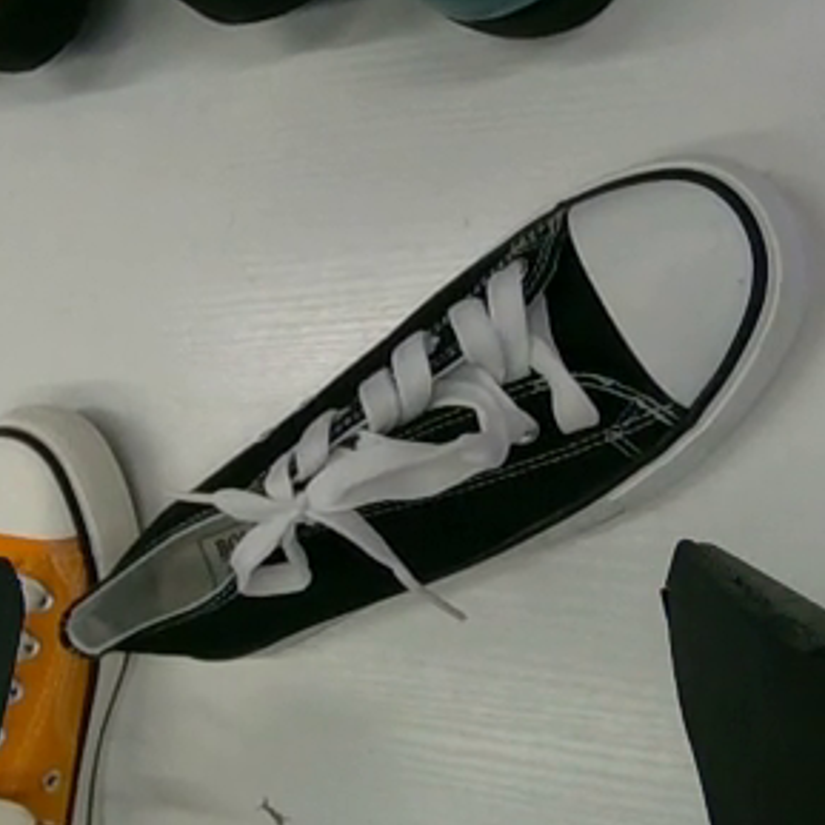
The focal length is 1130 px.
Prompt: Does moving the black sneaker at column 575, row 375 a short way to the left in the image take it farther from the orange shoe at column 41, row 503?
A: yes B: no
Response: B

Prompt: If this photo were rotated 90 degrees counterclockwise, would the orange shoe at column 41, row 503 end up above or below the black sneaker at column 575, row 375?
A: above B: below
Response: B

